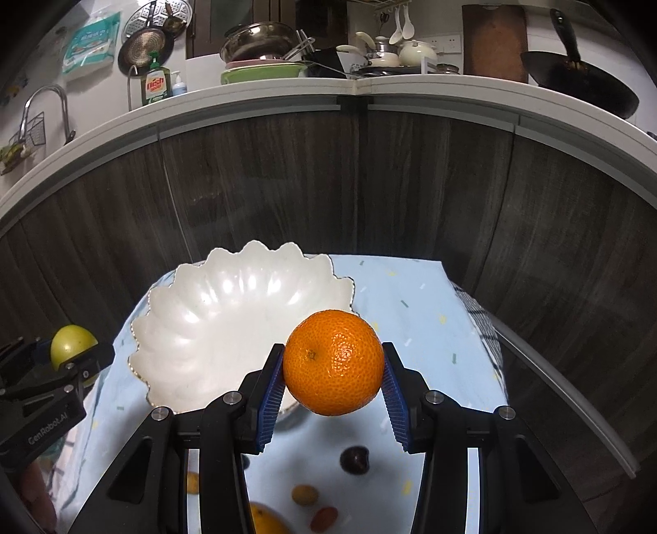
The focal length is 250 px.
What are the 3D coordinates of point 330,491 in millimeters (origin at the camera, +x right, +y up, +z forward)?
(-1, -190, 173)

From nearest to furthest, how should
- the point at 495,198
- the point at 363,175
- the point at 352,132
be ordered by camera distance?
the point at 495,198, the point at 352,132, the point at 363,175

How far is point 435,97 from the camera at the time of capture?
313 millimetres

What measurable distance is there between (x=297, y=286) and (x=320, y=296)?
1.75 inches

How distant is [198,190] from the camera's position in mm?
433

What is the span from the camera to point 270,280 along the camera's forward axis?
0.372 metres

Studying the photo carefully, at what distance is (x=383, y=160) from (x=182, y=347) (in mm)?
522

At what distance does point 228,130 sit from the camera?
398mm

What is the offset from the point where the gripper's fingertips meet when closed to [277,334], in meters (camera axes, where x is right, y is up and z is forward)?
(-0.072, -0.030, 0.191)

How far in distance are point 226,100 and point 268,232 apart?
0.316 m

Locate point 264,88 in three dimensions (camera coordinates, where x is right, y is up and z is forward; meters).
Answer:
(-0.128, 0.368, 0.364)

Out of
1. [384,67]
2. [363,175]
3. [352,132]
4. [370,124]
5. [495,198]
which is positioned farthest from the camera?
[384,67]

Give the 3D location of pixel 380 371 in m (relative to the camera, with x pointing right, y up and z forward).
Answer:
(0.019, -0.035, 0.095)

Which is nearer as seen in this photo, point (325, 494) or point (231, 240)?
point (325, 494)

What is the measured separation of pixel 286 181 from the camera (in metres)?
0.524

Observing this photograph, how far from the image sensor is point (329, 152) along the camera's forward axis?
1.752 ft

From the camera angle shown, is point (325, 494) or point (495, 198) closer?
point (325, 494)

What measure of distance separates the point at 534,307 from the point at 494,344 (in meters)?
0.107

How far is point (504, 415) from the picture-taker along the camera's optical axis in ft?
0.191

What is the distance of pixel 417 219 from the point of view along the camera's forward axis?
1.593 ft

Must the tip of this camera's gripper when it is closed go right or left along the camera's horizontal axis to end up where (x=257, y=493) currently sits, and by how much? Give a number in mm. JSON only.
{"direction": "left", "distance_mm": 71}

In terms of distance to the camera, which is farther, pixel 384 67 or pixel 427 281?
pixel 384 67

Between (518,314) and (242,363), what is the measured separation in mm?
428

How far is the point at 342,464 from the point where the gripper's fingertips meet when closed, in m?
0.143

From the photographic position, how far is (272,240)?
1.940ft

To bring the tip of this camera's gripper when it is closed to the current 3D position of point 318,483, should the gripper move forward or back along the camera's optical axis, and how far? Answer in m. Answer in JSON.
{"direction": "forward", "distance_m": 0.051}

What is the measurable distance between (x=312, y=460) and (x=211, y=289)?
279mm
